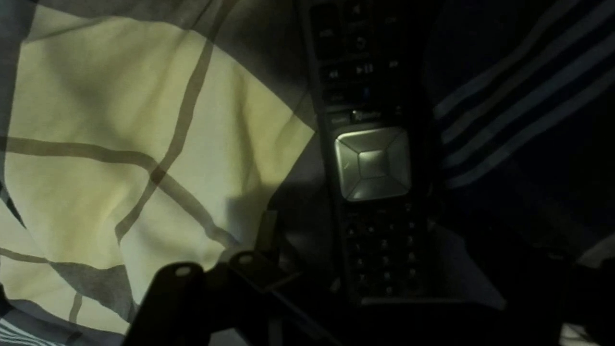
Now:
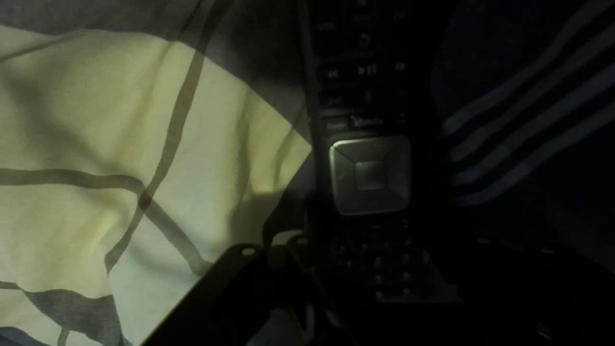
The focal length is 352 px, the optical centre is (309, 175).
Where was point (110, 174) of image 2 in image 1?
[125, 151]
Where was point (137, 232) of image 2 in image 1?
[149, 203]
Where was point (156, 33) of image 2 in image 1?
[173, 22]
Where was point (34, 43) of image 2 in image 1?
[70, 24]
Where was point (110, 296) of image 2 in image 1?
[121, 265]
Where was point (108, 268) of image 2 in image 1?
[119, 237]
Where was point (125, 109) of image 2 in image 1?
[142, 90]
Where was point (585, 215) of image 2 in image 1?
[559, 196]
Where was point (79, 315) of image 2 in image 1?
[91, 285]
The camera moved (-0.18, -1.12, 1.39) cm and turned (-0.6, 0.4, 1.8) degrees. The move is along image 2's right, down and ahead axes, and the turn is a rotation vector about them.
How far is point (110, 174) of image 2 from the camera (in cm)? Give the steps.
Match in image 1: (125, 151)
Lens distortion: small
Without the rotation = (125, 151) rotated by (0.6, -0.4, -1.8) degrees = (121, 153)
Shift in y = 153 - 174 = -21 px
Pixels from centre = 153 - 175 = -22 px
Depth = (focal length * move down - pixels from centre * move ahead) / shift = (352 * (-1.12) - (-22) * 1.39) / (-21) = (-394.24 - (-30.58)) / (-21) = -363.66 / (-21) = 17.3 cm
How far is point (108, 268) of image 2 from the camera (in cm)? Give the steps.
Match in image 1: (119, 237)
Lens distortion: small
Without the rotation = (119, 237) rotated by (0.6, -0.4, -1.8) degrees = (118, 239)
Shift in y = 239 - 268 = -29 px
Pixels from centre = 239 - 175 = 64 px
Depth = (focal length * move down - pixels from centre * move ahead) / shift = (352 * (-1.12) - 64 * 1.39) / (-29) = (-394.24 - 88.96) / (-29) = -483.2 / (-29) = 16.7 cm
